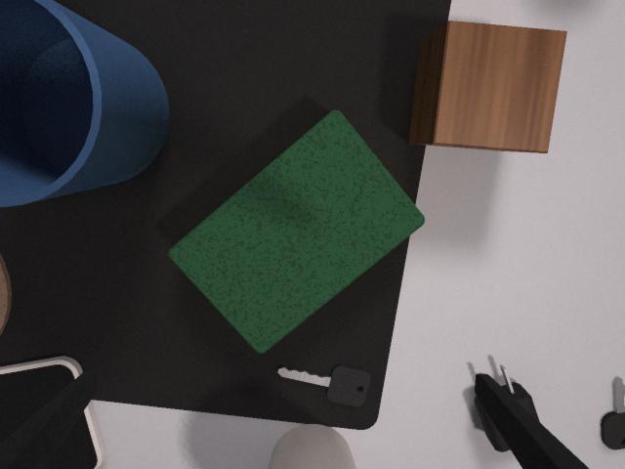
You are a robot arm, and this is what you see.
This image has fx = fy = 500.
Could you estimate how far the key at (337,383) is from the camera? Report lengths in cm. Just the number.
Answer: 29.7
Tell me the distance from the camera to the surface at (263,215). Report lengths in cm. Just the number.
Answer: 24.4
How far does the block at (487,87) lie from the point of view of this shot? Report lengths in cm. Just the number.
Answer: 22.0
